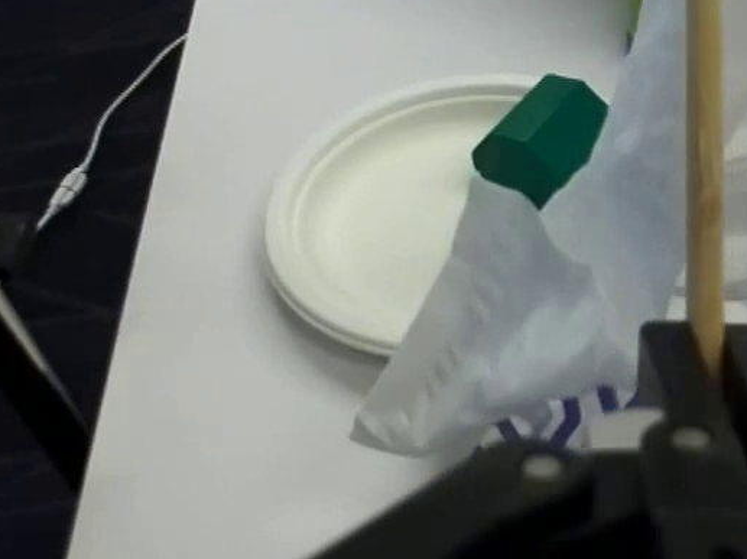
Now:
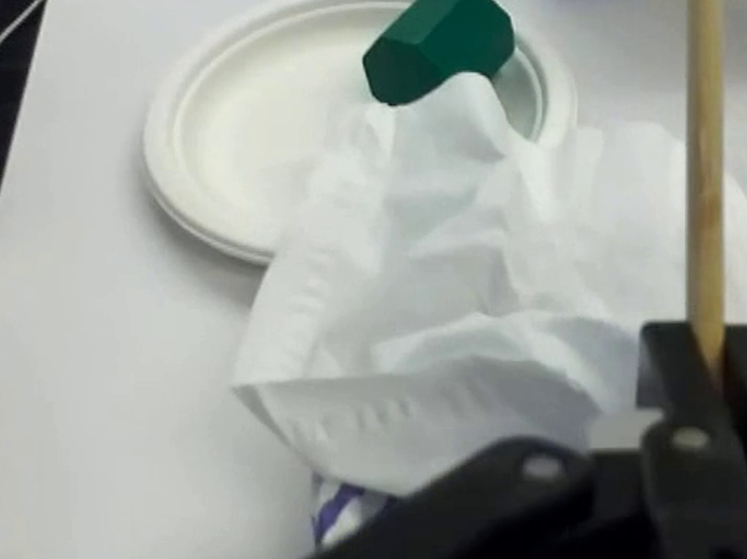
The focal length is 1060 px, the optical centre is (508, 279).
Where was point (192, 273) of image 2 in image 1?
[313, 363]
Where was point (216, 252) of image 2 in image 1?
[334, 342]
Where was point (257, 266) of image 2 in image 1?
[375, 356]
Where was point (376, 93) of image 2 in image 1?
[485, 185]
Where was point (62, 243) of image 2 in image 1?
[189, 329]
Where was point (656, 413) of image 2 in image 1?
on the gripper
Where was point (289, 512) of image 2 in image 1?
out of view
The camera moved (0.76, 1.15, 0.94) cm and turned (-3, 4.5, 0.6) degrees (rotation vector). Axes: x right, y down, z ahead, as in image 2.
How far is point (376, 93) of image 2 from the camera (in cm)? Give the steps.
Match in image 1: (485, 185)
Lens distortion: small
Without the rotation = (485, 185) rotated by (3, -4.5, -0.6) degrees = (400, 129)
Parallax in y = 129 − 93 = 36 px
Pixels from centre = 129 − 279 = -150 px
Depth = (focal length × move down − pixels from centre × move ahead) / parallax = (1060 × 1.15 − (-150) × 0.94) / 36 = (1219 − (-141)) / 36 = 1360 / 36 = 37.8 cm
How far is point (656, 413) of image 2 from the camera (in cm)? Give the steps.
Match in image 1: it moves with the camera, so can't triangulate
Estimated depth ≈ 14.6 cm
